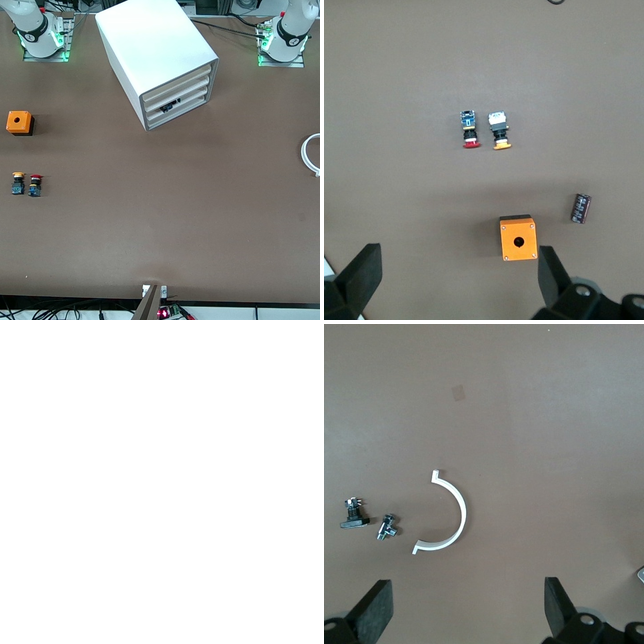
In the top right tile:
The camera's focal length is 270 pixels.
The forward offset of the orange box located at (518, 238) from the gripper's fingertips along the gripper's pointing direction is 393 millimeters.
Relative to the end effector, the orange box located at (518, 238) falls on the right.
